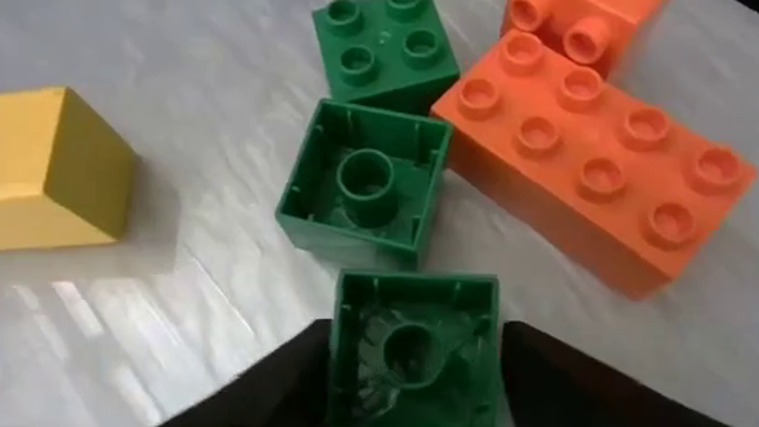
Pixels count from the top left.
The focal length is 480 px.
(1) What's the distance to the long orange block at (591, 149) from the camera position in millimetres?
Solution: about 100 millimetres
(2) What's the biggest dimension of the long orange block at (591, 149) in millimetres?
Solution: about 59 millimetres
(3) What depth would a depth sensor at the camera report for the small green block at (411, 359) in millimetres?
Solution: about 97 millimetres
